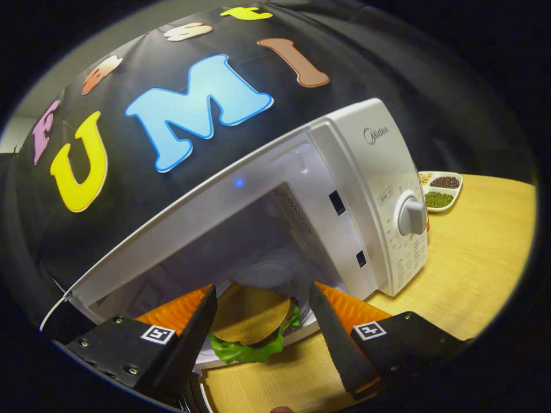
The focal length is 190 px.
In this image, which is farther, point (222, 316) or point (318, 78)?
point (318, 78)

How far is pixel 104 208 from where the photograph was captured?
0.384 m

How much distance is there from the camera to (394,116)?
1.597 feet

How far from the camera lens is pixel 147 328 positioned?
55mm

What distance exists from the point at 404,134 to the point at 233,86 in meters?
0.586

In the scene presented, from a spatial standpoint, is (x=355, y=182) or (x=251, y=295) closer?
(x=355, y=182)

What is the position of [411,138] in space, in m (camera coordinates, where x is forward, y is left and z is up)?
(0.506, -0.497, 0.287)

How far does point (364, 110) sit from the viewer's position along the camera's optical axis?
10.4 centimetres

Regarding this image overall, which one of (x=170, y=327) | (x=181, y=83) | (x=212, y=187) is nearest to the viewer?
(x=170, y=327)

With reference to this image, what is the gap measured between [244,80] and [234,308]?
23.02 inches

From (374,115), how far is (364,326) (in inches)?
5.90

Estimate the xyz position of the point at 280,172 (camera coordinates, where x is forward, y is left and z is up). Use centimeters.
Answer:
(12.3, -0.4, 2.6)

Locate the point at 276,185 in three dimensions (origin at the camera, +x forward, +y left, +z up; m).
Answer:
(0.125, -0.001, 0.016)

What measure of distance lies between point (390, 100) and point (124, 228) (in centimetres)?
99.0

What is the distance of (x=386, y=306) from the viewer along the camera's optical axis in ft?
0.548

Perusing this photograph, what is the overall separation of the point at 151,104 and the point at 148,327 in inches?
23.07

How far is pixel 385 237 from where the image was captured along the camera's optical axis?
0.430 ft

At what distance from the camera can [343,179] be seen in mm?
126

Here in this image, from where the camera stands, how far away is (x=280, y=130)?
450 mm

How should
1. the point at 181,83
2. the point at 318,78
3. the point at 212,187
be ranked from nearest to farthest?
the point at 212,187, the point at 181,83, the point at 318,78

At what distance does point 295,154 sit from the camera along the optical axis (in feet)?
0.402

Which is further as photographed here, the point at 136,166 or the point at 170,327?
the point at 136,166

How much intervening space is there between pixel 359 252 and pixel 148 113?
1.939 feet
